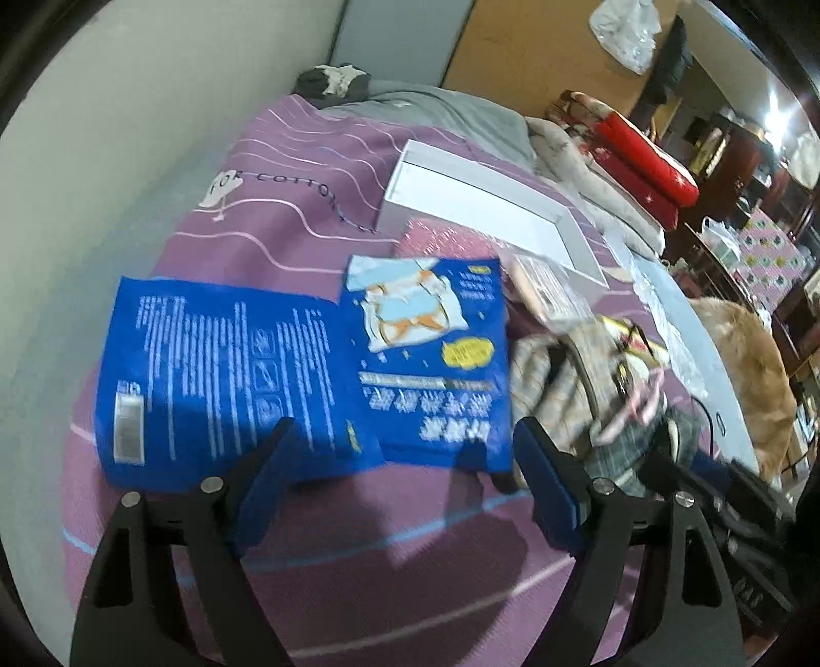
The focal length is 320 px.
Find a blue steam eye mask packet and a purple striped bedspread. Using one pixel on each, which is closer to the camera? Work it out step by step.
Blue steam eye mask packet: at (425, 322), depth: about 17.0 cm
Purple striped bedspread: at (397, 566), depth: about 10.7 cm
Comparison: 10.7 < 17.0
Closer to the camera: purple striped bedspread
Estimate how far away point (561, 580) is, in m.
0.11
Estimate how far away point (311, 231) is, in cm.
22.2
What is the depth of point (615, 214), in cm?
78.7
